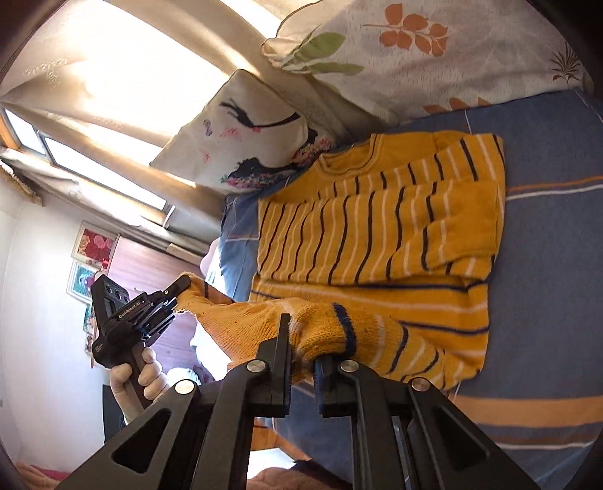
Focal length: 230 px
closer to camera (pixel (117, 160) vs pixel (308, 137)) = pixel (308, 137)
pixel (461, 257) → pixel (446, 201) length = 5.7 cm
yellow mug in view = NO
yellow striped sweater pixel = (377, 234)
